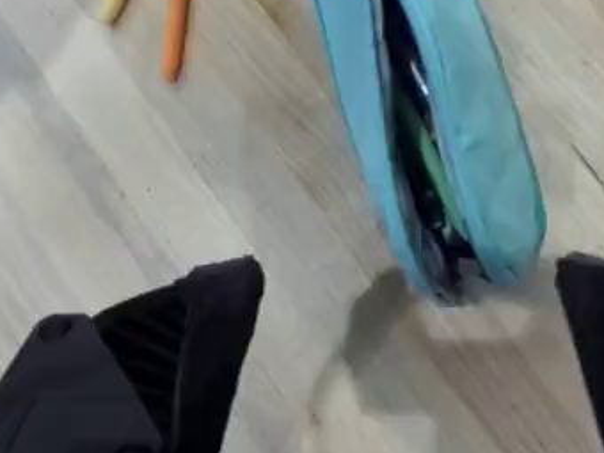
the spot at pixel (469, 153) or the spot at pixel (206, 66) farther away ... The spot at pixel (206, 66)
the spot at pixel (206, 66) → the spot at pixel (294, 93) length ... 6 centimeters
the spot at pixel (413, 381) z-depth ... 36 centimeters
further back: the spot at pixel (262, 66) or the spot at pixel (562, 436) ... The spot at pixel (262, 66)
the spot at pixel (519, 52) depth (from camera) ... 35 centimeters
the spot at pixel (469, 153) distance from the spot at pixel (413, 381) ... 15 centimeters
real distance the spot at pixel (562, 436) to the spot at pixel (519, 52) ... 21 centimeters
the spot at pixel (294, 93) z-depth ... 39 centimeters
